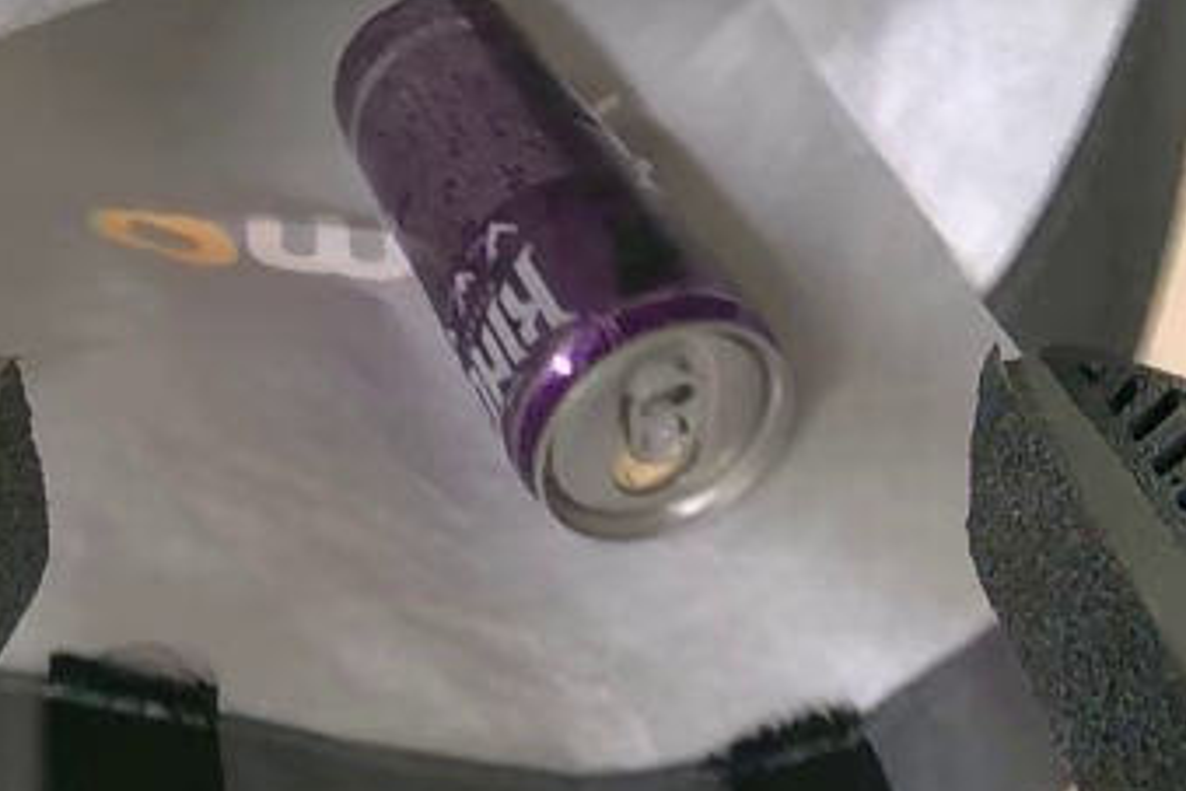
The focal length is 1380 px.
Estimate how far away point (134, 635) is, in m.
0.221
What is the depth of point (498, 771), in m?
0.229
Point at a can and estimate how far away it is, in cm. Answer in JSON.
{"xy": [627, 376], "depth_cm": 25.2}
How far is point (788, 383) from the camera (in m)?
0.268
